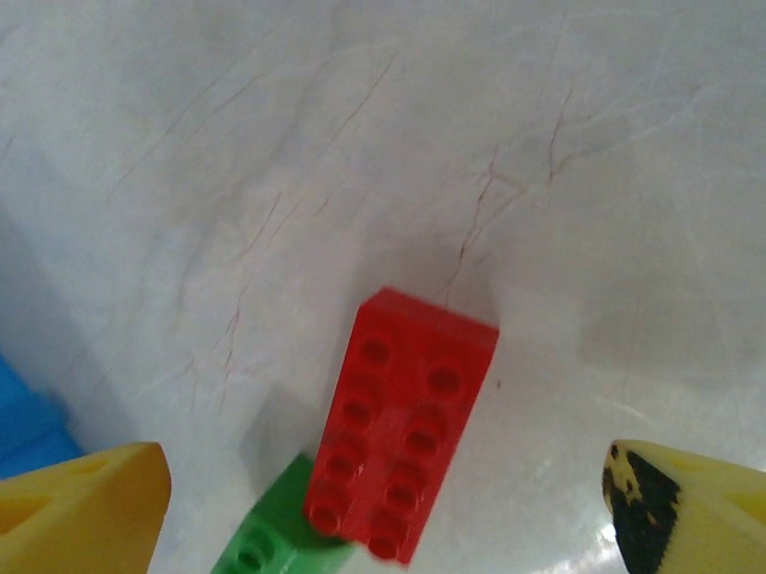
(1) Always grabbing the leftmost remaining item in view, which of the green brick near 269,544 or the red studded plastic brick near 401,425 gets picked second?
Options: the red studded plastic brick | the green brick
Solution: the red studded plastic brick
(2) With y measured upward from the image's bottom edge, is the y of the red studded plastic brick near 401,425 greater than the y of the green brick near 269,544?
Options: yes | no
Solution: yes
(3) With the photo rotated by two full turns, is the red studded plastic brick near 401,425 to the left or right of the green brick near 269,544?
Options: left | right
Solution: right
(4) After turning the picture upside down, would the red studded plastic brick near 401,425 end up nearer the bottom edge than the green brick near 269,544?
Options: no | yes
Solution: yes
